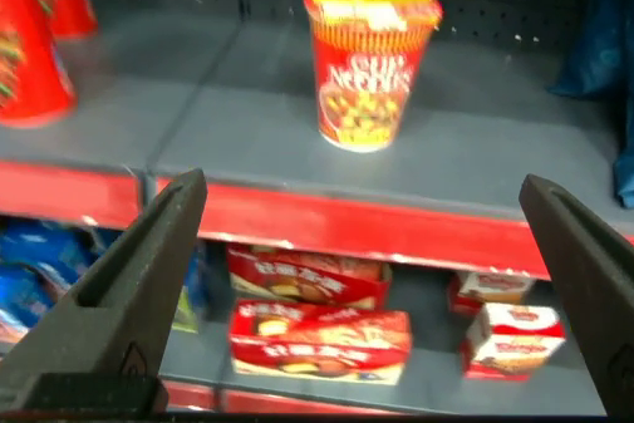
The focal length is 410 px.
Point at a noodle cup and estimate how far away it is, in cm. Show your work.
Pixel: (363, 65)
Endpoints: (315, 67), (423, 53)
Size in the image = √((423 − 315)² + (67 − 53)²) = 109 px
Physical size ≈ 7.5 cm
Depth = focal length × physical size ÷ size in the image = 410 × 7.5 ÷ 109 = 28.2 cm
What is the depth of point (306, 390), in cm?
56.7
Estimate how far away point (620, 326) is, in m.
0.080
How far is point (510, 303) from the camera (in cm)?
64.9
